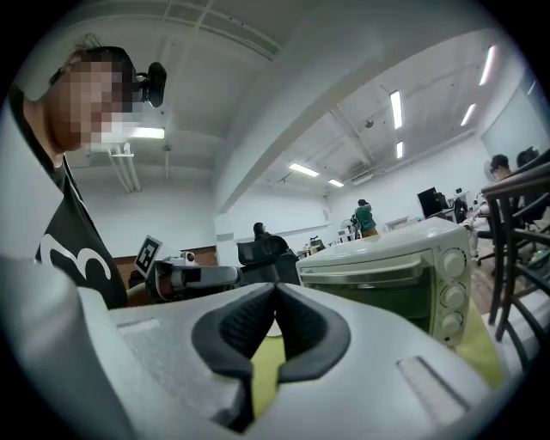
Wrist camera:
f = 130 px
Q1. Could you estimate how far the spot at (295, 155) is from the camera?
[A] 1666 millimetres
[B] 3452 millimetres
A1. [B]

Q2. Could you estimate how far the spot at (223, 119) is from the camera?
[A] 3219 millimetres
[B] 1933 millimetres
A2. [B]

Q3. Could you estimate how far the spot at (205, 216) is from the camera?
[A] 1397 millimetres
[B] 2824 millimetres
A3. [B]

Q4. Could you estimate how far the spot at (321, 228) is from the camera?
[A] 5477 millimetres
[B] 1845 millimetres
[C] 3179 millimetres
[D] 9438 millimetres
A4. [A]

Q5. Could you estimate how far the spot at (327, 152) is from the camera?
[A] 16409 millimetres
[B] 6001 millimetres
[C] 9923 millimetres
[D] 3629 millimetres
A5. [D]

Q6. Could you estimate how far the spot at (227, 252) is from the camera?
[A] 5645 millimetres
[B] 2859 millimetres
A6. [B]

